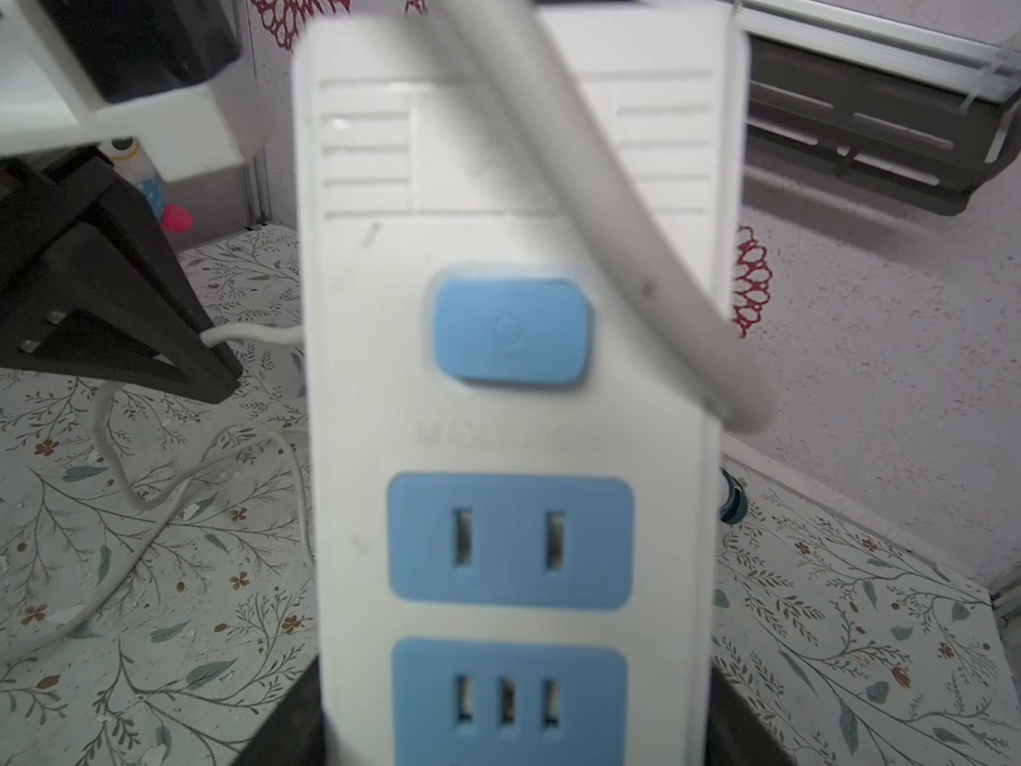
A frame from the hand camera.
What's the depth to the blue button? A rough figure will do. -> 2 inches.
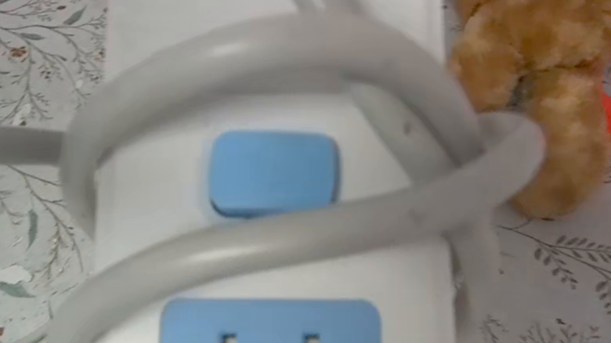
What's the depth to the blue button? A rough figure will do. -> 3 inches.
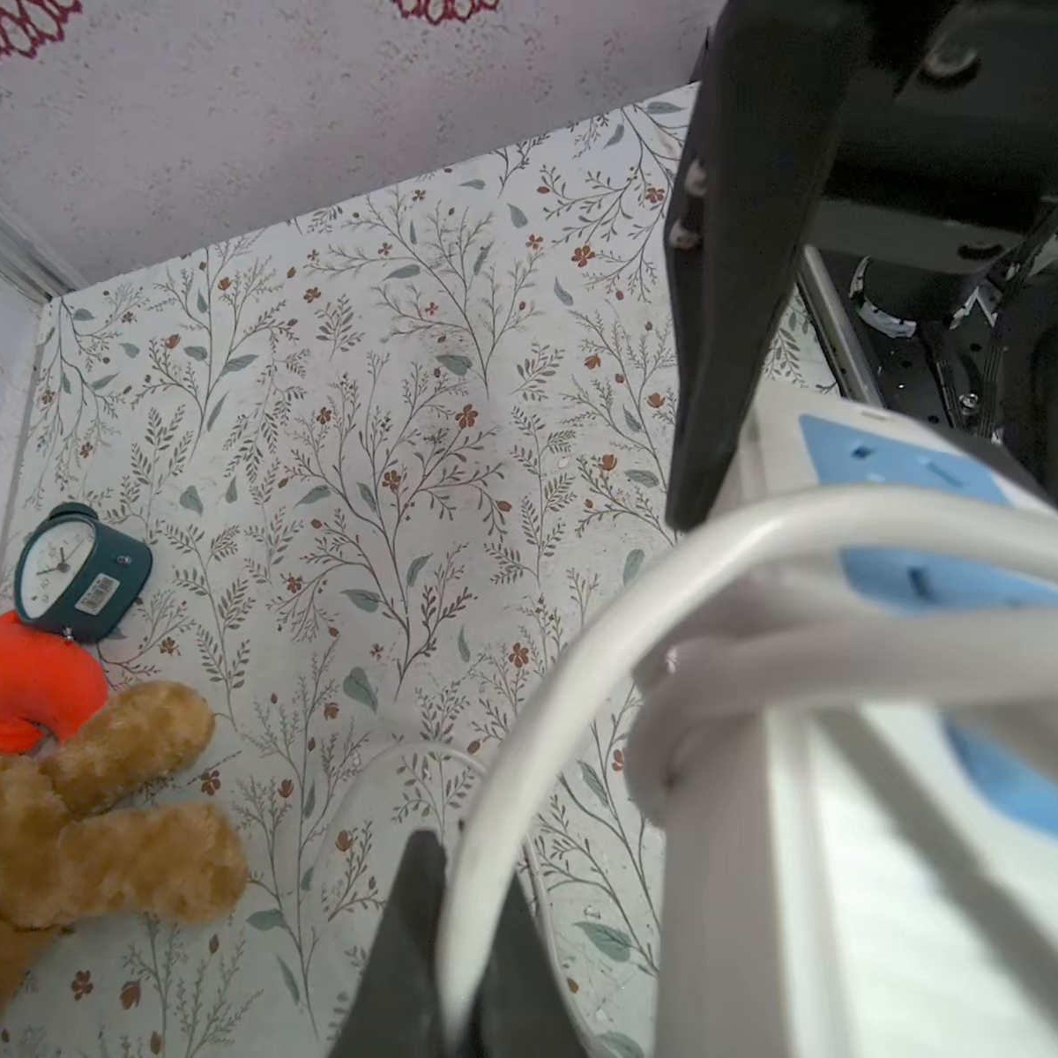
What's the depth to the brown plush near <9, 861>? A rough figure will do. -> 13 inches.
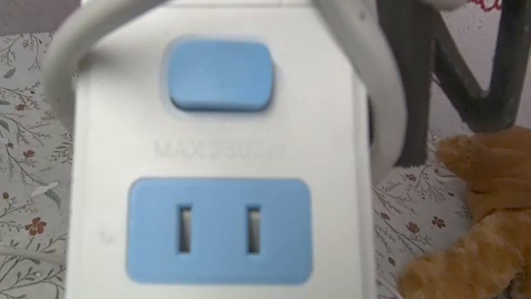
What's the depth to the blue button? A rough figure will do. -> 3 inches.
